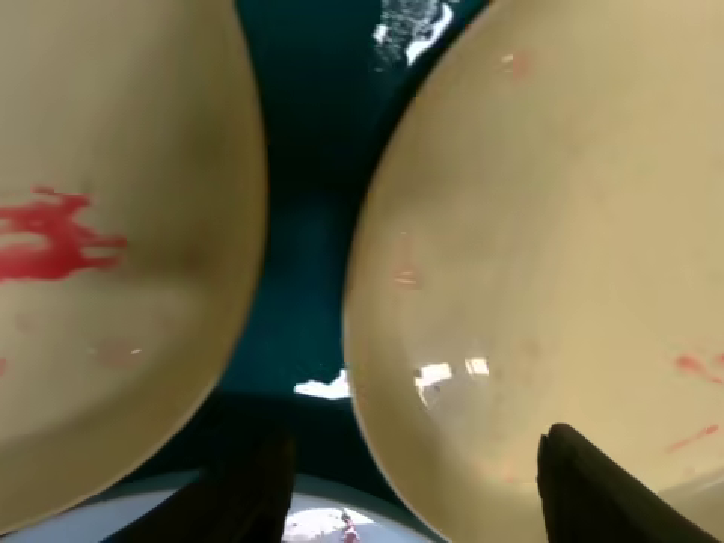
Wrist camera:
Aiming the tool tip at the pale yellow plate seen at x=625, y=270 without moving forward requires 0.058 m to the right and 0.013 m up.
Depth-wise, along the approach, the pale yellow plate seen at x=625, y=270 lies in front of the fingers by 0.052 m.
